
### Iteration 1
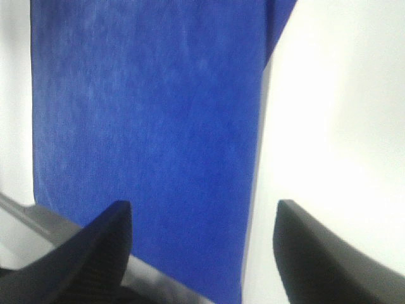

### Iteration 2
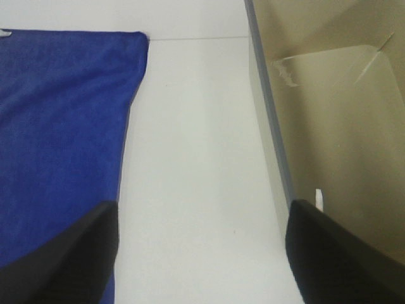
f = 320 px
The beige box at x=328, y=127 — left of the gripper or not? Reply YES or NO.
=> NO
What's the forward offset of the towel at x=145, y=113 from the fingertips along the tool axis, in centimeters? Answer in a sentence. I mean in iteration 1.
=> The approach depth from the fingertips to the towel at x=145, y=113 is about 22.6 cm.
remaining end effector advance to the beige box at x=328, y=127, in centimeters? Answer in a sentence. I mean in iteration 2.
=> In the gripper's forward direction, the gap from the tips to the beige box at x=328, y=127 measures 35.4 cm.
